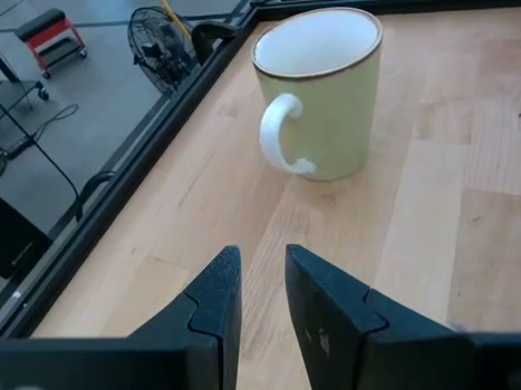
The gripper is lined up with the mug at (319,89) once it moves 53 mm to the right and 38 mm up.
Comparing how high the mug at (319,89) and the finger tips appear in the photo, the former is higher.
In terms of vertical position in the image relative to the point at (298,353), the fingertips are further up.
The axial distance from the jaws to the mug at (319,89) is 158 mm.
